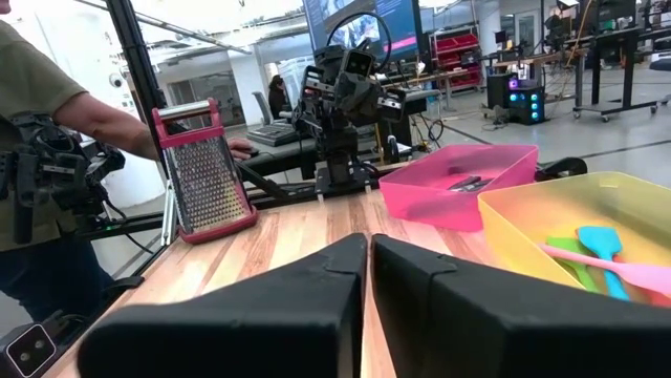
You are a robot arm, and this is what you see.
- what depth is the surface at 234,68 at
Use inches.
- 197.7 in
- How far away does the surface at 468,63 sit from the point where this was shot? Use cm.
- 524.2 cm
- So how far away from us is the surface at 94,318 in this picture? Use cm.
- 46.7 cm
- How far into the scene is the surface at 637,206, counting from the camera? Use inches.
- 16.3 in
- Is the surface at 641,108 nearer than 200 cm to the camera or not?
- no
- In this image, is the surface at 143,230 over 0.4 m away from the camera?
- yes
